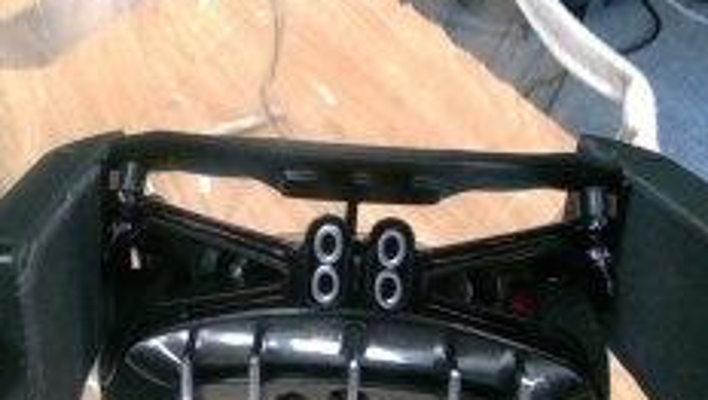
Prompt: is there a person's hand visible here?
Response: No, no hand in view.

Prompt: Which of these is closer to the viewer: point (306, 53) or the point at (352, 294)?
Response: the point at (352, 294)

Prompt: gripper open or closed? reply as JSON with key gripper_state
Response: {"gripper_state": "open"}

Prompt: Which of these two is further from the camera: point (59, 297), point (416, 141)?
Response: point (416, 141)

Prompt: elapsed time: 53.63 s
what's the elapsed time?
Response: 53.63 s

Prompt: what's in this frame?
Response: A black robot gripper with its two jaws spread apart over a light wood-look surface, with some blue floor and a pale strip in the upper right.

